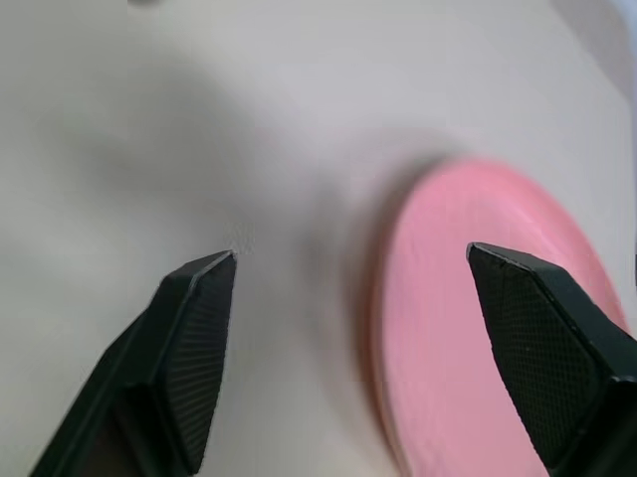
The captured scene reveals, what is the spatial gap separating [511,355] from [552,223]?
0.220 metres

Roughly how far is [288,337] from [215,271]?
0.065m

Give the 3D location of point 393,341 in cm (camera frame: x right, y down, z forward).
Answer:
(3.3, 4.2, 16.1)

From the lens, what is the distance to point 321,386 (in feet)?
0.463

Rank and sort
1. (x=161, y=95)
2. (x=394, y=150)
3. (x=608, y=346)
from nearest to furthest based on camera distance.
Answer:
(x=608, y=346) < (x=161, y=95) < (x=394, y=150)

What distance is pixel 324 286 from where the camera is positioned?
0.515ft

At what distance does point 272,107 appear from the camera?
0.176 meters

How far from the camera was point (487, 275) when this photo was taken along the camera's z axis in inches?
3.64

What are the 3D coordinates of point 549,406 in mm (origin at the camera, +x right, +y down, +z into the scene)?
(41, 29, 68)

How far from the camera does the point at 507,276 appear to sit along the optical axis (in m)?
0.082

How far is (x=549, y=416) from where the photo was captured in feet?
0.222

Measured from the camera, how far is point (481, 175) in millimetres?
229

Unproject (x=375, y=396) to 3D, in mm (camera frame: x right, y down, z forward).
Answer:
(24, 61, 150)

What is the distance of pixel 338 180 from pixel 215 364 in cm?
11.7

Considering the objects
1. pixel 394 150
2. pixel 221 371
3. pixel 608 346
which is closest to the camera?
pixel 608 346

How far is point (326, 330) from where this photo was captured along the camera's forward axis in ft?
0.494

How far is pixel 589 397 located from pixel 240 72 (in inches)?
6.57

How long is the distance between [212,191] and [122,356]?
9.2 centimetres

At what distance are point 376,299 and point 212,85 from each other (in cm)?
11.2

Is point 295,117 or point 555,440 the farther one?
point 295,117

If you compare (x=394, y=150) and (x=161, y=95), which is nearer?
(x=161, y=95)

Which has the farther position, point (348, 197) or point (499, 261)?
point (348, 197)

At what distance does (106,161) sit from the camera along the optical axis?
12.8 cm
